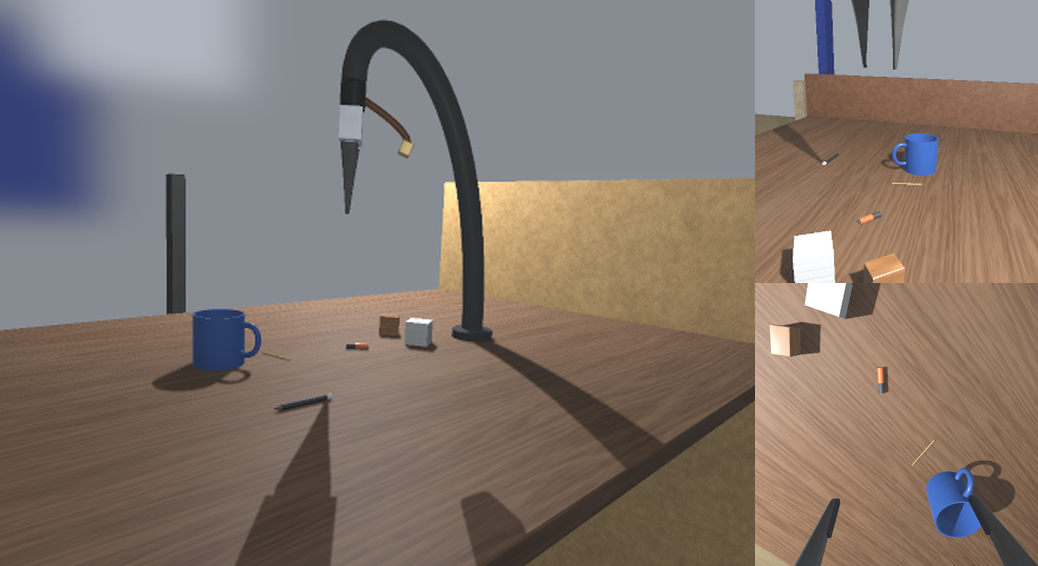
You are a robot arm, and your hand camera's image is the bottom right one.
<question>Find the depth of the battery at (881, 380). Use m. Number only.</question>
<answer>0.362</answer>
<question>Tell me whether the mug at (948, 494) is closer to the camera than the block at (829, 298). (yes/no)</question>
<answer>No.</answer>
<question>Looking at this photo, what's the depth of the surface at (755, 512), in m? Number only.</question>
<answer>0.475</answer>
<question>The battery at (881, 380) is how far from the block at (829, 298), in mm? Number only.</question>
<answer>140</answer>
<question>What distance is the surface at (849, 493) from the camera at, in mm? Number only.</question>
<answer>464</answer>
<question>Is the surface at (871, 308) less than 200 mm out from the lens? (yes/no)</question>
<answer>No.</answer>
